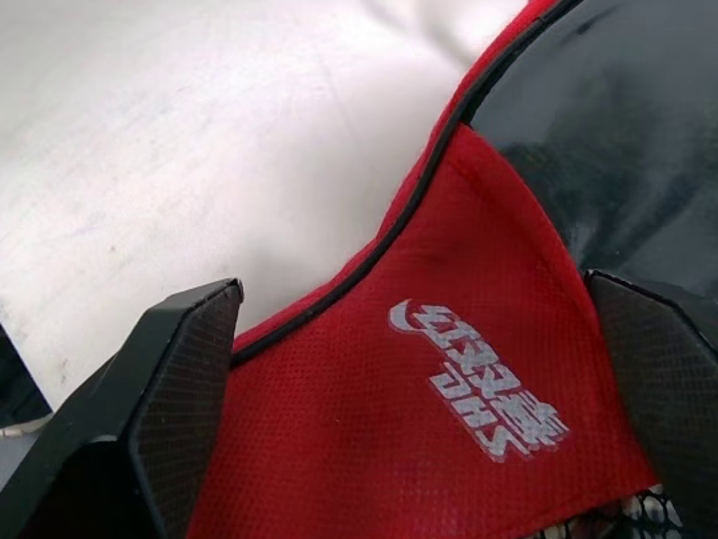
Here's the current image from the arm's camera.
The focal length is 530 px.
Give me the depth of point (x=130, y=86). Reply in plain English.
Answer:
From the lens, point (x=130, y=86) is about 0.174 m away.
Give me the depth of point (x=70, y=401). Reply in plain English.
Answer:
From the lens, point (x=70, y=401) is about 0.065 m away.
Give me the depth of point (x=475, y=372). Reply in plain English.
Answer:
From the lens, point (x=475, y=372) is about 0.099 m away.
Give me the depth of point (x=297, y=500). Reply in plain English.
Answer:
From the lens, point (x=297, y=500) is about 0.091 m away.
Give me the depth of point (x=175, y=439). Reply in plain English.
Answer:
From the lens, point (x=175, y=439) is about 0.071 m away.
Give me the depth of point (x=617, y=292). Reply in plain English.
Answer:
From the lens, point (x=617, y=292) is about 0.094 m away.
